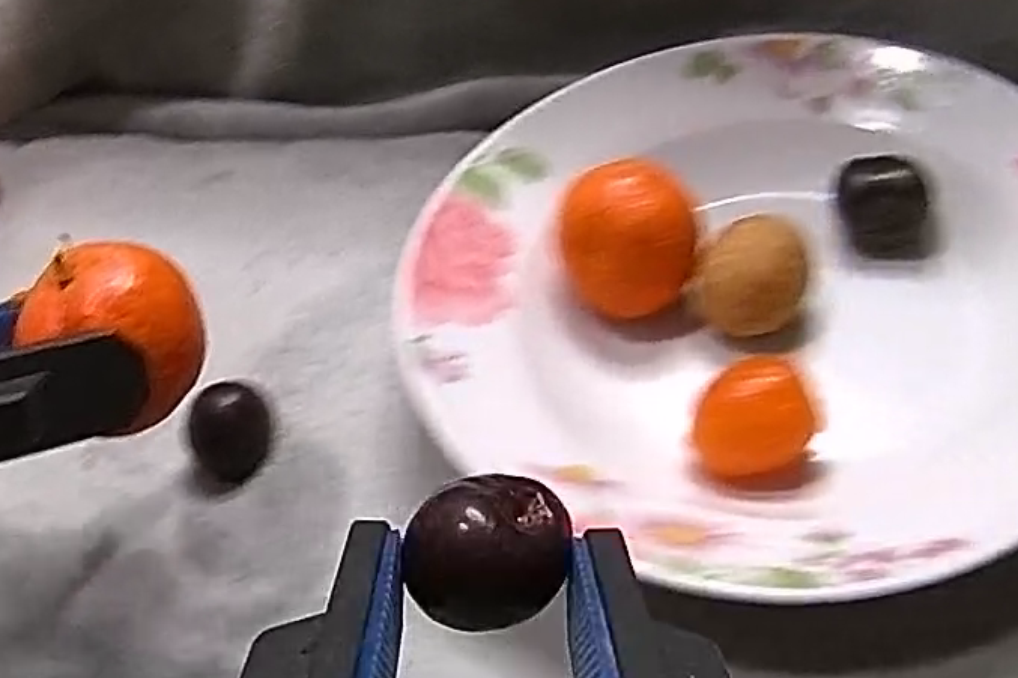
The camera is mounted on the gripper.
Q1. From this camera angle, which side of the dark fruit at <886, 203> should you search to find the small mandarin at <627, 236>: left or right?
Options: left | right
A1. left

Q2. Which way should I push the small mandarin at <627, 236> to get it farther from the dark fruit at <886, 203>: left or right, from the camera's view?
Options: left | right
A2. left

Q3. Splitting the photo down the middle, which half would be wrong to throw away if the brown longan is needed, right or left?
Options: right | left
A3. right

Q4. In the camera image, which one lacks the other on its right side: the dark plum or the brown longan?
Options: the brown longan | the dark plum
A4. the brown longan

Q5. Suppose a cable pulls the dark fruit at <886, 203> and the dark plum toward the lens at the same speed. Does the dark fruit at <886, 203> arrive first?
Options: yes | no
A5. no

